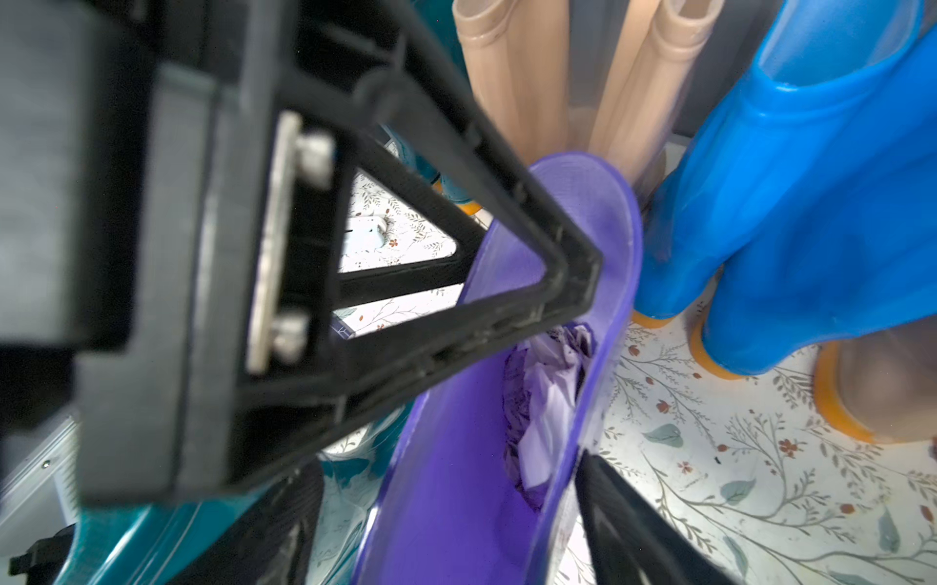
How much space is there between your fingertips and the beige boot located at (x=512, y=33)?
25.8 cm.
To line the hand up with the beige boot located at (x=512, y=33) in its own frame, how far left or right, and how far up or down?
3.9 cm to the right; 13.4 cm up.
